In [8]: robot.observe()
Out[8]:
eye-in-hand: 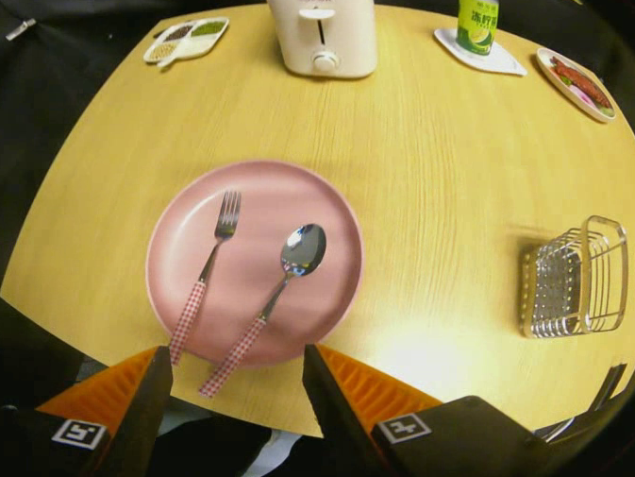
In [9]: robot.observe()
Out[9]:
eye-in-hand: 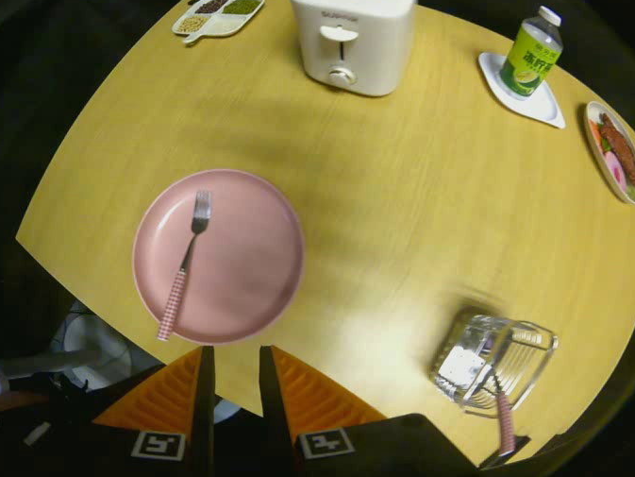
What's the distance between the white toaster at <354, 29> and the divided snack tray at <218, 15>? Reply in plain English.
Roughly 36.5 cm.

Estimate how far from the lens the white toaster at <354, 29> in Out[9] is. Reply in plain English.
The camera is 24.1 cm from the white toaster at <354, 29> in Out[9].

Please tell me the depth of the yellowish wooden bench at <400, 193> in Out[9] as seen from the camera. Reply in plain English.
It's about 34.1 cm away.

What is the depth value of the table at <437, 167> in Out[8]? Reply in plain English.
I'd estimate 31.6 cm.

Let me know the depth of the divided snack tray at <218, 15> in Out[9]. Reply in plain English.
41.5 cm, roughly.

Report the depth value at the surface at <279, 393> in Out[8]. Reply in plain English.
The camera is 25.2 cm from the surface at <279, 393> in Out[8].

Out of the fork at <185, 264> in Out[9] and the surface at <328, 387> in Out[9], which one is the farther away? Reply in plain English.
The fork at <185, 264> in Out[9], by depth.

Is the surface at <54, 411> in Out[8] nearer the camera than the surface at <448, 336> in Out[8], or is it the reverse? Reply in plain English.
Looks like the surface at <54, 411> in Out[8].

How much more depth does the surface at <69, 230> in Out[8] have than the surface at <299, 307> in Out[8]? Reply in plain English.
That's about 5.5 cm.

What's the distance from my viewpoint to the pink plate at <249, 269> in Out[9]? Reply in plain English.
Approximately 33.3 cm.

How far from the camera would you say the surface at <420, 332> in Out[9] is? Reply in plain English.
The camera is 31.0 cm from the surface at <420, 332> in Out[9].

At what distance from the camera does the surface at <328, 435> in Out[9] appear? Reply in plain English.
7.1 cm, roughly.

